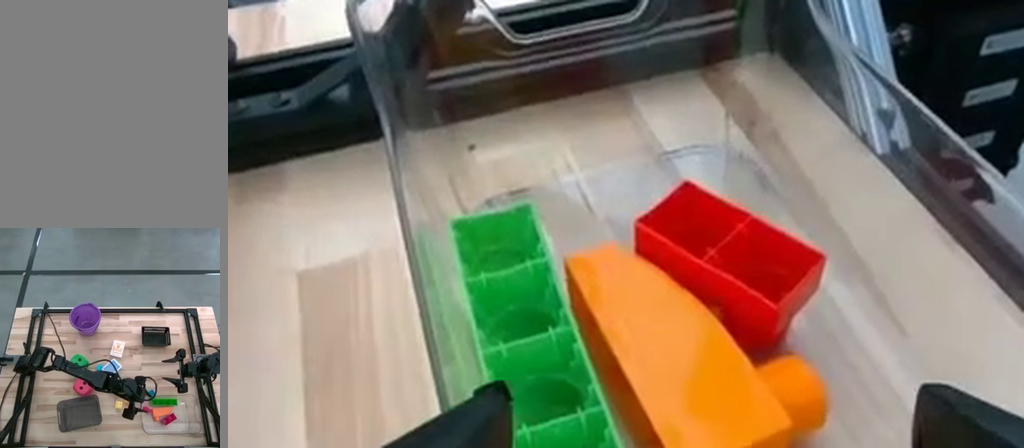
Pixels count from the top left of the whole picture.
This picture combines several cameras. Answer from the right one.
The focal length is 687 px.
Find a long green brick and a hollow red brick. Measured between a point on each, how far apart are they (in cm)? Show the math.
Long green brick: at (528, 383), depth: about 21.0 cm
Hollow red brick: at (731, 262), depth: about 24.0 cm
Gap in the image plane: about 7.6 cm
Depth gap = 24.0 - 21.0 = 3.0 cm
Straight-line distance = sqrt(gap in the image plane^2 + depth gap^2) = sqrt(7.6^2 + 3.0^2) = 8.2 cm
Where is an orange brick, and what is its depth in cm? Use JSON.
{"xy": [676, 369], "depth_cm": 21.3}
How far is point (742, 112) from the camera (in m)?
0.362
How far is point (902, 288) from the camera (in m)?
0.281
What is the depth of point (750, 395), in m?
0.207
